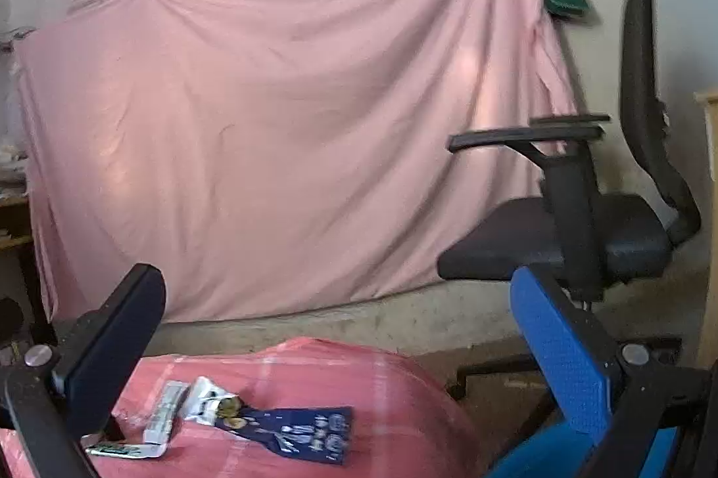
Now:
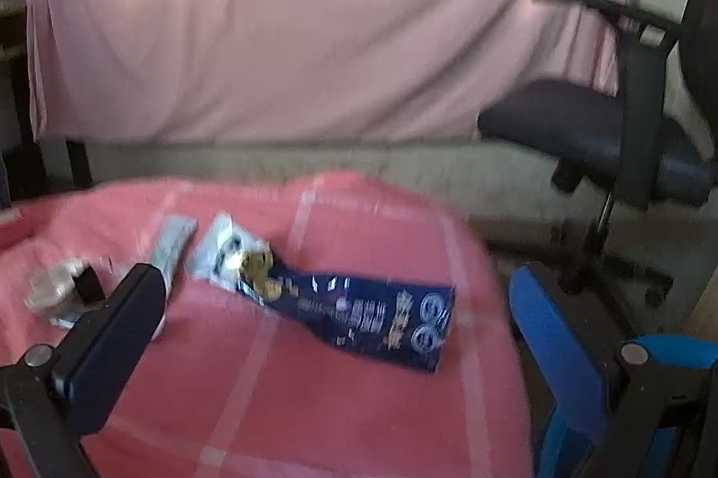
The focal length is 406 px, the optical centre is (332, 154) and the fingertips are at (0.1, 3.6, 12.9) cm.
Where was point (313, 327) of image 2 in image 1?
[267, 444]
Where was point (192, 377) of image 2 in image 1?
out of view
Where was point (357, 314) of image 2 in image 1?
[296, 433]
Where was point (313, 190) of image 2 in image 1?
[275, 353]
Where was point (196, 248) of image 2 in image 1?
[187, 401]
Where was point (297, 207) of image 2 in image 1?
[261, 367]
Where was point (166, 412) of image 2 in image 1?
out of view
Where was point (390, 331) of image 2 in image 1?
[313, 441]
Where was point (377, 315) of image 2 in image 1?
[309, 432]
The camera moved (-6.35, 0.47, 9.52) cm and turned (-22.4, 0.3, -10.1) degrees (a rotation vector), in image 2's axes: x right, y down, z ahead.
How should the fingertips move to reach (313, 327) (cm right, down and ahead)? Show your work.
Match in image 1: (267, 444)
Lens distortion: too large to triangulate
Depth by eye ≈ 19.2 cm
Right of the camera ≈ -1.0 cm
Down from the camera ≈ 8.8 cm
From the fingertips = (right, down, depth) - fingertips = (-1.0, 8.8, 19.2) - (0.1, 3.6, 12.9) = (-1.1, 5.2, 6.3) cm
Between the fingers? no
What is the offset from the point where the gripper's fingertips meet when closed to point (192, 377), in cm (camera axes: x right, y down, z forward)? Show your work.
Match in image 1: out of view, so can't triangulate
Depth by eye ≈ 15.8 cm
Right of the camera ≈ -6.4 cm
Down from the camera ≈ 10.3 cm
From the fingertips = (right, down, depth) - fingertips = (-6.4, 10.3, 15.8) - (0.1, 3.6, 12.9) = (-6.5, 6.7, 2.9) cm
Between the fingers? no
